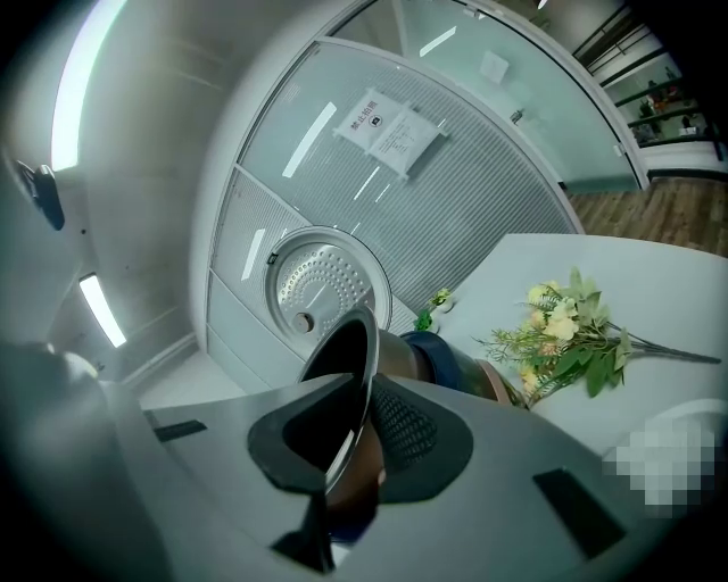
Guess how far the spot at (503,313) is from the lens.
35.0 centimetres
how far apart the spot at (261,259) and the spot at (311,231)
118.9 centimetres
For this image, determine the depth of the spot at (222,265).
140.7 centimetres
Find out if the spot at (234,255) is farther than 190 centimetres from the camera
No
